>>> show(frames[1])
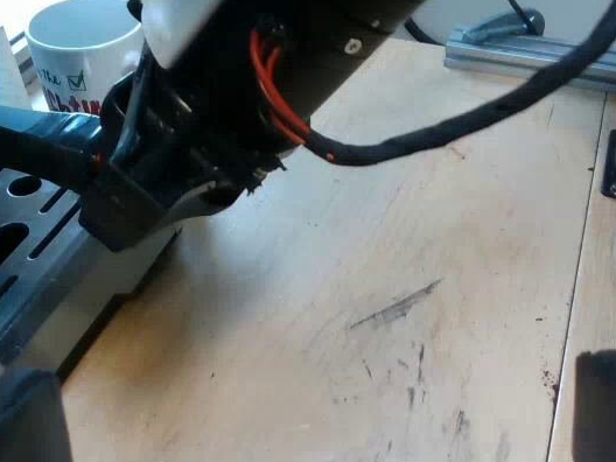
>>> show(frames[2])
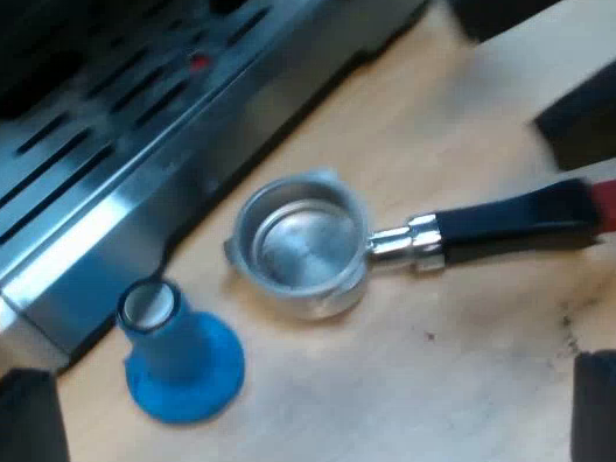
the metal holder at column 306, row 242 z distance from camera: 32.2 centimeters
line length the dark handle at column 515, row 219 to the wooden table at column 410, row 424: 10.0 centimeters
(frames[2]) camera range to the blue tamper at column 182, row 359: 27.2 centimeters
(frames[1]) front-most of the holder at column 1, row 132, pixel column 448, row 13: the holder at column 1, row 132
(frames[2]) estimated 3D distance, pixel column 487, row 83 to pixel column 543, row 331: 15.0 centimeters
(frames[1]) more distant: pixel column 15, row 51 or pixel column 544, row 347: pixel column 15, row 51
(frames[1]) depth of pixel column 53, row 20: 51.1 centimeters
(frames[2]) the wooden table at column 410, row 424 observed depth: 29.4 centimeters
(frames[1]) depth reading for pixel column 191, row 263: 44.9 centimeters
